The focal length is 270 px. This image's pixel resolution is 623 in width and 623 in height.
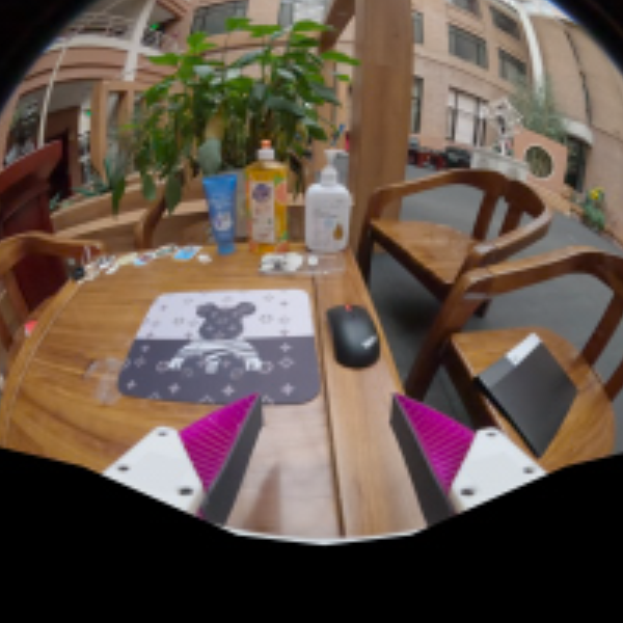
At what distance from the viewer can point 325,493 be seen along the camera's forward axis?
194mm

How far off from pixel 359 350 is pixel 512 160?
587.0cm

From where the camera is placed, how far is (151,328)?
1.141 feet

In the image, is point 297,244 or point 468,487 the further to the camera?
point 297,244

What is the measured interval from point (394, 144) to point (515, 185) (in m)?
0.751

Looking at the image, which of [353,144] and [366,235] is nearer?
[366,235]

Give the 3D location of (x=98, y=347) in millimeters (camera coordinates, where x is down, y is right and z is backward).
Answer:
(58, -321, -309)

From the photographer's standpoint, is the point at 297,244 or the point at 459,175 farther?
the point at 459,175

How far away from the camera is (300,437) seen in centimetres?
24.0

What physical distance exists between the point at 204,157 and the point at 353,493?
80.7 centimetres

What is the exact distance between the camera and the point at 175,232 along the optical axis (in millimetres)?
1448

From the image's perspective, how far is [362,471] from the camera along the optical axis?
0.208 meters

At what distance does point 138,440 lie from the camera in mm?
215

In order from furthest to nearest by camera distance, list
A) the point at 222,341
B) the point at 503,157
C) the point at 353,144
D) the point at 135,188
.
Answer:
the point at 503,157, the point at 135,188, the point at 353,144, the point at 222,341

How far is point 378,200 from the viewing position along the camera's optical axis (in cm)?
109.6

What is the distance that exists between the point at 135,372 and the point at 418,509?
1.123ft

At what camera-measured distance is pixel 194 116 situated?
672 millimetres

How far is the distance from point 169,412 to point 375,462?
213 millimetres

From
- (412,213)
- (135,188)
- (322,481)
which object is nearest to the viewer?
(322,481)

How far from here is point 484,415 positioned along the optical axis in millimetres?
427

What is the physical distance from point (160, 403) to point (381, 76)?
1.691 meters

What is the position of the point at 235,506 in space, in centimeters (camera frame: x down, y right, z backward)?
(16.6, -6.7, -17.9)

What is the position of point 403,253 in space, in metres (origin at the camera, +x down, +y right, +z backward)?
(-0.215, 0.343, -0.966)
